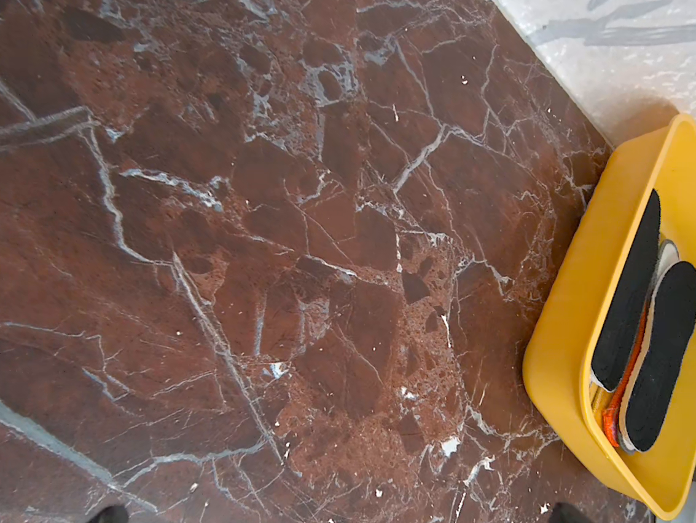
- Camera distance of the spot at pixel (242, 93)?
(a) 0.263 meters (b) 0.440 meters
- a
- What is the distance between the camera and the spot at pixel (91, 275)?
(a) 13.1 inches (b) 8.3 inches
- b
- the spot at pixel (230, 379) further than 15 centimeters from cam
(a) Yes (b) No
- a
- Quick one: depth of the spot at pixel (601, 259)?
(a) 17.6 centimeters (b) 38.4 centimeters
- b
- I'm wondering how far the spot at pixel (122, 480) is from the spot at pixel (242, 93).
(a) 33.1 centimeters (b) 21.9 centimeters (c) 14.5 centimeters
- b
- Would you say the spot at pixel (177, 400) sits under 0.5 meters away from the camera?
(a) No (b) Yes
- b
